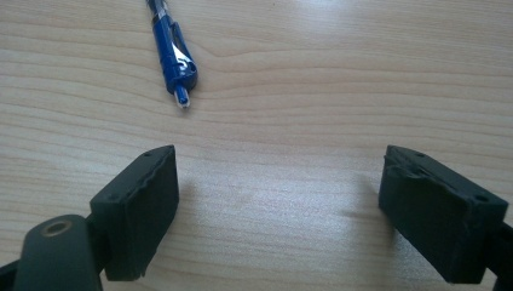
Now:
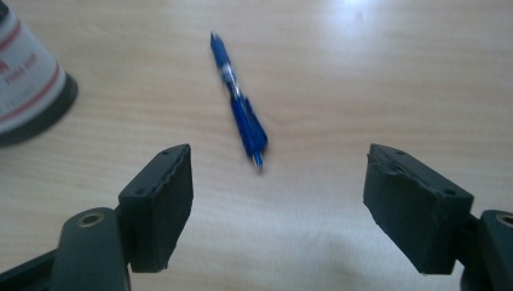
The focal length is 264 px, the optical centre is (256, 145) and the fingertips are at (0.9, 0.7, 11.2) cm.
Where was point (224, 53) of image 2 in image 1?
out of view
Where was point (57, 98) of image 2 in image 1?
out of view
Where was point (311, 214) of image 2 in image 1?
[245, 165]
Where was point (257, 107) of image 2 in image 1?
[189, 35]
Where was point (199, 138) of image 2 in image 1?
[109, 71]
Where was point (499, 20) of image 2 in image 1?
out of view
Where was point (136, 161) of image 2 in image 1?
[17, 98]
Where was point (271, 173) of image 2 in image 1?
[199, 114]
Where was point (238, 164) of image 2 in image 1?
[158, 102]
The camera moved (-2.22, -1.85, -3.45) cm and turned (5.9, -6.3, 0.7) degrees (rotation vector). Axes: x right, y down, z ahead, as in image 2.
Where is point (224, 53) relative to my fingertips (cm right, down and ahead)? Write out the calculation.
Same point in image 1: out of view, so can't triangulate
Estimated depth ~ 21.9 cm
Right of the camera = (x - centre x) * depth / focal length = (224 - 256) * 21.9 / 264 = -2.7 cm
Down from the camera = (y - centre y) * depth / focal length = (53 - 145) * 21.9 / 264 = -7.6 cm
From the fingertips = (right, down, depth) - fingertips = (-2.7, -7.6, 21.9) - (0.9, 0.7, 11.2) = (-3.6, -8.3, 10.7) cm
Would the fingertips close on that exact spot? no
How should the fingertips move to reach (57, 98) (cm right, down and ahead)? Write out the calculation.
Same point in image 1: out of view, so can't triangulate
Estimated depth ~ 20.2 cm
Right of the camera ~ -15.4 cm
Down from the camera ~ -3.6 cm
From the fingertips = (right, down, depth) - fingertips = (-15.4, -3.6, 20.2) - (0.9, 0.7, 11.2) = (-16.3, -4.3, 9.0) cm
Would the fingertips close on that exact spot? no
